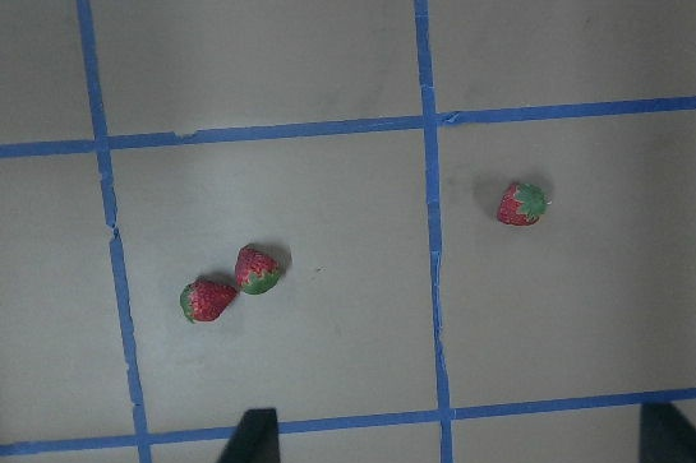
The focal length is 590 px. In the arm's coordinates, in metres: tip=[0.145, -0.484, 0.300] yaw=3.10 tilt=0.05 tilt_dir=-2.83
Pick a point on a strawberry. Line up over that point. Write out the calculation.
Strawberry: at (524, 204)
Where the gripper would land: (411, 247)
Error right in the picture ≈ 0.082 m
Error up in the picture ≈ 0.033 m
Picture right, in the arm's axes = (cos(yaw), sin(yaw)) = (cos(3.10), sin(3.10)) = (-0.999, 0.042)
Picture up, in the arm's axes = (-sin(yaw), cos(yaw)) = (-0.042, -0.999)
Move = error right × picture right + error up × picture up = 0.082 × (-0.999, 0.042) + 0.033 × (-0.042, -0.999) = (-0.083, -0.030) m
Goal = tip + move = (0.145, -0.484) + (-0.083, -0.030) = (0.062, -0.514) m
Distance to move = √((-0.083)² + (-0.030)²) = 0.088 m
Already lined up (within 0.02 m)? 0.088 ≥ 0.02, so no
